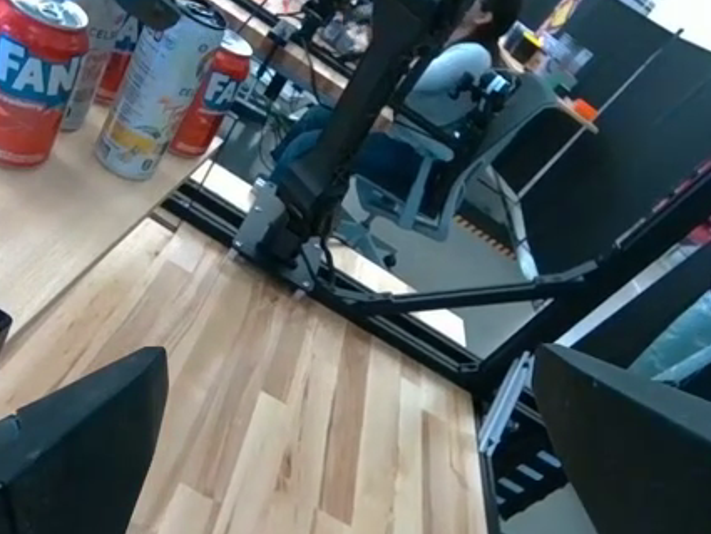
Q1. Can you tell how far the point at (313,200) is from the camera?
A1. 68.1 centimetres.

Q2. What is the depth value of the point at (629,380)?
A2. 8.9 centimetres.

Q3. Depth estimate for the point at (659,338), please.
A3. 258.2 centimetres.

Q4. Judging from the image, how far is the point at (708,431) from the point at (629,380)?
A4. 1.7 centimetres.

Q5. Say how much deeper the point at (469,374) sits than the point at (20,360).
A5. 38.3 centimetres.

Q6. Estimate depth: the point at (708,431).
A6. 7.3 centimetres.

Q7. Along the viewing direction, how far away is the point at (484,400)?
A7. 83.6 centimetres.

